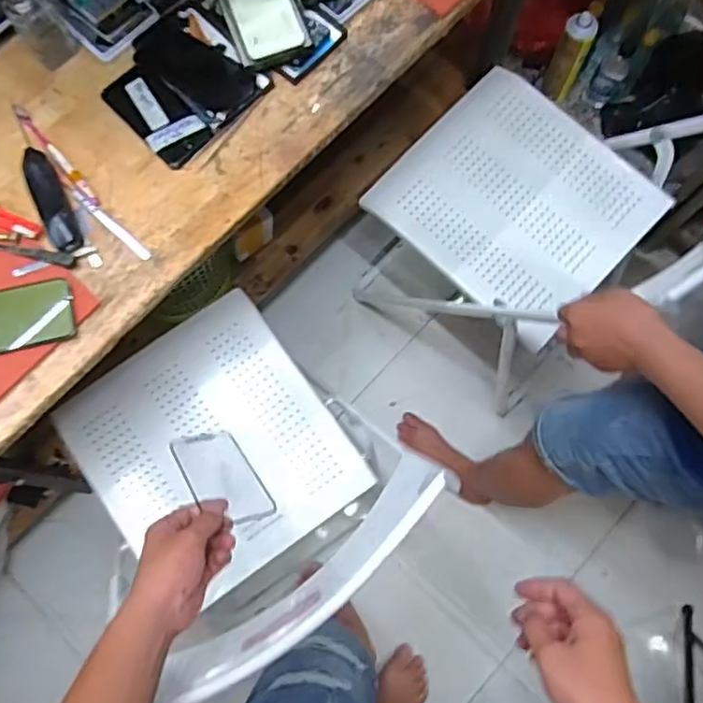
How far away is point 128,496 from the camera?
98.5cm

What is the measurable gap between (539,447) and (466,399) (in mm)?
522

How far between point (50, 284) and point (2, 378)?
12.3 centimetres

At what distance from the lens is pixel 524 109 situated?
1130mm

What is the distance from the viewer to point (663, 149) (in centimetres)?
103.8

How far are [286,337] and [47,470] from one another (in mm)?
575

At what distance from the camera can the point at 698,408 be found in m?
0.530

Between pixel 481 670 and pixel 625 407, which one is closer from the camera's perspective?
pixel 625 407

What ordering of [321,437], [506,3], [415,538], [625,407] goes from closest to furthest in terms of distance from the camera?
[625,407] < [321,437] < [506,3] < [415,538]

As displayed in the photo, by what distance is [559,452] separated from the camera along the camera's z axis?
33.39 inches

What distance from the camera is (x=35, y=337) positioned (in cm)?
73.0

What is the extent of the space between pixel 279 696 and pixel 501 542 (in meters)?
0.731

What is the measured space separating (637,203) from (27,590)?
1.454 metres

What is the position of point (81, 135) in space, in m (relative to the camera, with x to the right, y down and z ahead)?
(-0.344, -0.275, 0.796)

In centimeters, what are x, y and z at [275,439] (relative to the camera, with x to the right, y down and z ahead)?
(-12.3, 14.2, 100.6)

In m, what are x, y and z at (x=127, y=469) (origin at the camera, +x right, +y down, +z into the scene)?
(-0.357, 0.189, 0.988)

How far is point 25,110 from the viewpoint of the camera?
2.605 feet

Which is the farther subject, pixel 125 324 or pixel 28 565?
pixel 28 565

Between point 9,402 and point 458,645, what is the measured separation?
1004 mm

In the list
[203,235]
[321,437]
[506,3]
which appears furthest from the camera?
[506,3]

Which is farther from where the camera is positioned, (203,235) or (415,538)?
(415,538)

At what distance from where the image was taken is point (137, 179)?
0.785 metres

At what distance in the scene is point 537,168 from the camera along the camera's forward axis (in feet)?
3.651
